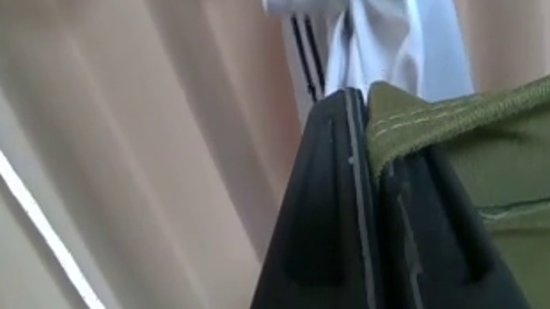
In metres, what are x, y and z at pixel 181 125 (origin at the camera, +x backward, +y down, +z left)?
(-0.678, -0.035, 0.103)

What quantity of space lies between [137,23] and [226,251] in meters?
0.342

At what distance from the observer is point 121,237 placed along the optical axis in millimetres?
742

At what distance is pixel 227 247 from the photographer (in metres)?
0.800

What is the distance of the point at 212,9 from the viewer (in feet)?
2.155

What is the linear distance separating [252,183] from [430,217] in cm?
67.5

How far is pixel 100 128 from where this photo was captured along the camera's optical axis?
687mm

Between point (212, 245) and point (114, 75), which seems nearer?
point (114, 75)

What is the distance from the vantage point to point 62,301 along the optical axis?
0.728 m

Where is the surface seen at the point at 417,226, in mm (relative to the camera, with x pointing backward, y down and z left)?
(-93, 12, -24)

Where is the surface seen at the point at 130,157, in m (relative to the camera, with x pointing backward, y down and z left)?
(-0.720, 0.002, 0.171)

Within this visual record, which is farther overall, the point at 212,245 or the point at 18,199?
the point at 212,245

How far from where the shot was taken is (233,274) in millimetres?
832

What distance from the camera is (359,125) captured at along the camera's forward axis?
0.377 ft

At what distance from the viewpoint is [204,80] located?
2.200ft

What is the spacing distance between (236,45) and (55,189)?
0.841 ft

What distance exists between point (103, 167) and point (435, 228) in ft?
2.135

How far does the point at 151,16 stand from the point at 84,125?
0.159 metres

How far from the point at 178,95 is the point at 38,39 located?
15.1cm

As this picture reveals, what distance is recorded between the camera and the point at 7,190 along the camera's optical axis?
0.632 metres
